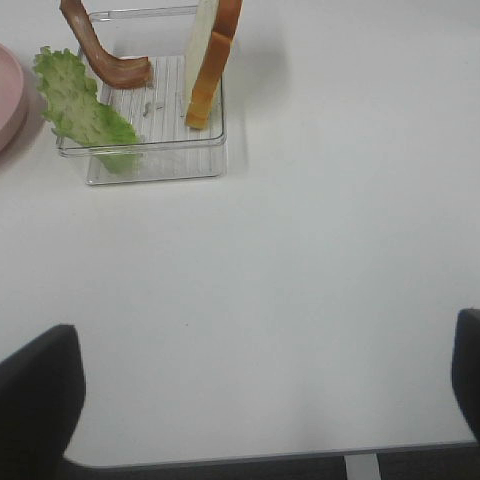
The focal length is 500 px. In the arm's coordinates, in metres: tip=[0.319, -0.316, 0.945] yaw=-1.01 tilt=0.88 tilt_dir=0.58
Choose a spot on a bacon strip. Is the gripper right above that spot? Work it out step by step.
Bacon strip: pixel (118, 72)
Where the gripper would land: (261, 444)
Error right in the image ≈ -0.136 m
Error up in the image ≈ 0.336 m
Image right, in the arm's axes = (cos(yaw), sin(yaw)) = (cos(-1.01), sin(-1.01)) = (0.532, -0.847)
Image up, in the arm's axes = (-sin(yaw), cos(yaw)) = (0.847, 0.532)
Move = error right × image right + error up × image up = -0.136 × (0.532, -0.847) + 0.336 × (0.847, 0.532) = (0.212, 0.294) m
New position = tip + move = (0.319, -0.316) + (0.212, 0.294) = (0.531, -0.022) m
Length of the move = √(0.212² + 0.294²) = 0.362 m
Lined up (within 0.02 m)? 0.362 ≥ 0.02, so no
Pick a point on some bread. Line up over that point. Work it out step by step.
Bread: pixel (216, 15)
Where the gripper would land: (261, 444)
Error right in the image ≈ -0.031 m
Error up in the image ≈ 0.286 m
Image right, in the arm's axes = (cos(yaw), sin(yaw)) = (cos(-1.01), sin(-1.01)) = (0.532, -0.847)
Image up, in the arm's axes = (-sin(yaw), cos(yaw)) = (0.847, 0.532)
Move = error right × image right + error up × image up = -0.031 × (0.532, -0.847) + 0.286 × (0.847, 0.532) = (0.226, 0.178) m
New position = tip + move = (0.319, -0.316) + (0.226, 0.178) = (0.545, -0.138) m
Length of the move = √(0.226² + 0.178²) = 0.288 m
Lined up to begin with (within 0.02 m)? 0.288 ≥ 0.02, so no
